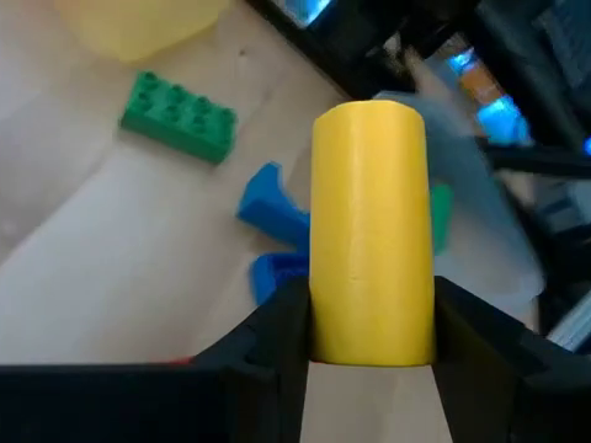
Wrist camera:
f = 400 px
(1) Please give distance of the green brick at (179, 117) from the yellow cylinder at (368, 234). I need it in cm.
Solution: About 18.8 centimeters.
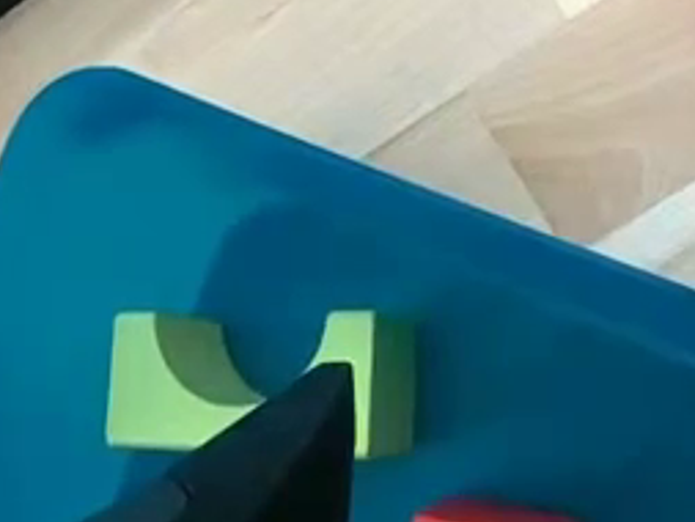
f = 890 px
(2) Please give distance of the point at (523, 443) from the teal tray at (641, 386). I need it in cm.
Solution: About 2.9 centimeters.
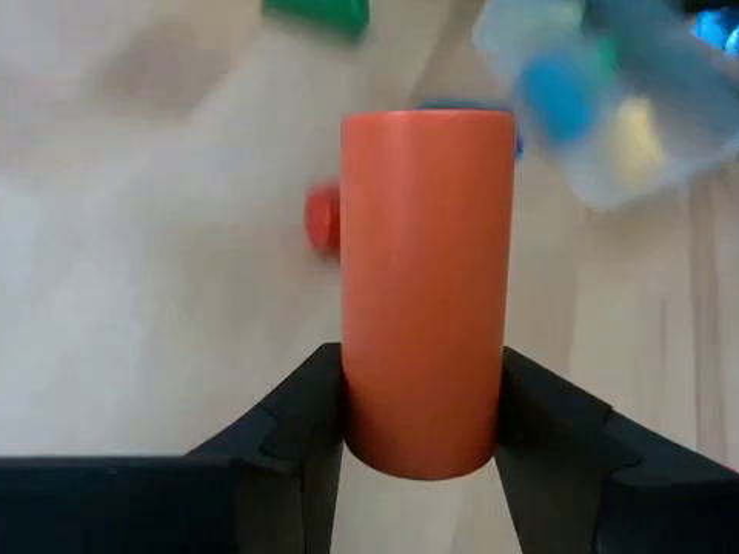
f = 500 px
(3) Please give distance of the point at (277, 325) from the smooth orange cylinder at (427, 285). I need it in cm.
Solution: About 14.7 centimeters.
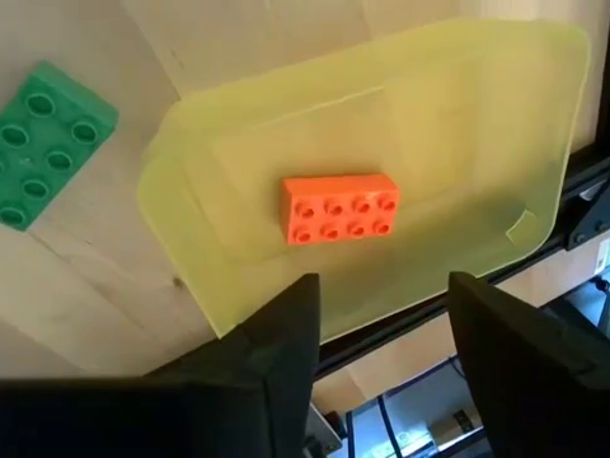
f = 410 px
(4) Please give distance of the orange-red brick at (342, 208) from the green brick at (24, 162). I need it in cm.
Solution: About 14.0 centimeters.
